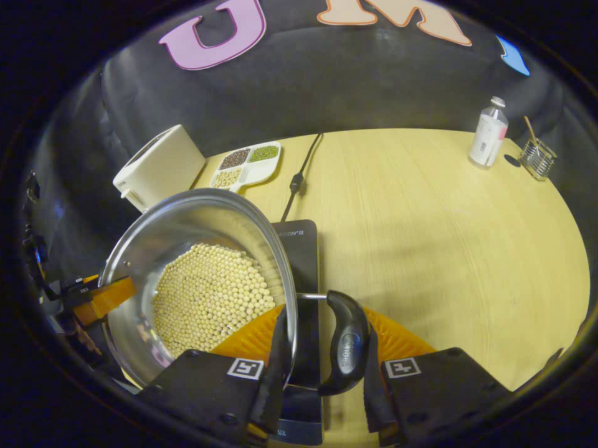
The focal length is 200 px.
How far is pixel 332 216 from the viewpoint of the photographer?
301 mm

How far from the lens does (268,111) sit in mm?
397

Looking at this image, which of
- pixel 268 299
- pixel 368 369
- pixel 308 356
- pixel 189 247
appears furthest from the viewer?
pixel 189 247

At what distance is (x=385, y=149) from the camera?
369mm

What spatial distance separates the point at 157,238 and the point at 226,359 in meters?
0.221

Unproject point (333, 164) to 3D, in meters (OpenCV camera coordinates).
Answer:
(0.066, -0.134, 0.373)

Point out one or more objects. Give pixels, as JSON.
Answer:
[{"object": "black power cord", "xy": [299, 174]}]

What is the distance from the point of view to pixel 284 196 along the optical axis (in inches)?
13.66

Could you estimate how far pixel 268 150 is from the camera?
0.424 m

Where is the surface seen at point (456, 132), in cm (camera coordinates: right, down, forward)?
(42.6, -29.9, 36.7)

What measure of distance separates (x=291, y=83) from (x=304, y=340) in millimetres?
501

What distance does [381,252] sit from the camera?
246mm

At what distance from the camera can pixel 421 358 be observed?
2.11 inches

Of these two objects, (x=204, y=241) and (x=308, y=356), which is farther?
(x=204, y=241)

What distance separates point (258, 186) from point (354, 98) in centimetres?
31.5

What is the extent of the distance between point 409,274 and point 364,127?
414mm

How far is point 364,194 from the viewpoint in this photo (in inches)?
12.25

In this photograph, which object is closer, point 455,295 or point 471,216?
point 455,295
